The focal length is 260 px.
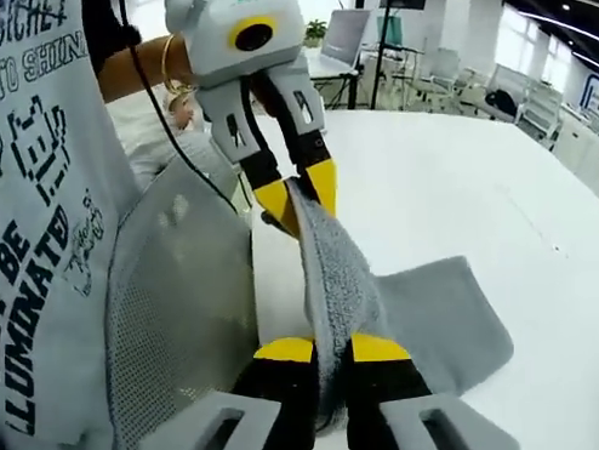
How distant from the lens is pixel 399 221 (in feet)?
1.365

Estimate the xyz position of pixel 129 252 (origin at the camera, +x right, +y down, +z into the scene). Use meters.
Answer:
(-0.166, 0.027, 0.208)

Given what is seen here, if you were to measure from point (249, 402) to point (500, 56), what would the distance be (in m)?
6.050

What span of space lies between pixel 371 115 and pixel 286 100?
2.288ft

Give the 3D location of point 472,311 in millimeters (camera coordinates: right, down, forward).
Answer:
(235, 122, 282)

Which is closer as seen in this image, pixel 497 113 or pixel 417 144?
pixel 417 144

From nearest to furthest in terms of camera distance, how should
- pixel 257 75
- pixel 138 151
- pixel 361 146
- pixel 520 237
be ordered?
pixel 257 75, pixel 520 237, pixel 361 146, pixel 138 151

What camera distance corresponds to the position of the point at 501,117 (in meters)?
1.817

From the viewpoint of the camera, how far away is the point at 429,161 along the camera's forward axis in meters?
0.556

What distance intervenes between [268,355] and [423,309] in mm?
280

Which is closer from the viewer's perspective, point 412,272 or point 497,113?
point 412,272

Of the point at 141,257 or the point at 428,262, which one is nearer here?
the point at 141,257

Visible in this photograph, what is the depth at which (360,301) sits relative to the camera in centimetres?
12.5

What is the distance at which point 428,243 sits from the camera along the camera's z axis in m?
0.377

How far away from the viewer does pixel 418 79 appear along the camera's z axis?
8.767ft

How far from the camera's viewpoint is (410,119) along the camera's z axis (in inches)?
29.88

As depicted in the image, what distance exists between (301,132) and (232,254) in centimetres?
22.6

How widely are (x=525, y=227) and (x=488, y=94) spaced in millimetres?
2578

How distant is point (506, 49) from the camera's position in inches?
116.05

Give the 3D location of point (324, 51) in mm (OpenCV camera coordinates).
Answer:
(89, -745, 921)

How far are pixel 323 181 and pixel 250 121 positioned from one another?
0.068m

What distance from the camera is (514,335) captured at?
242 millimetres

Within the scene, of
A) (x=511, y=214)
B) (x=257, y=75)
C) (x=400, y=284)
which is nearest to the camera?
(x=257, y=75)
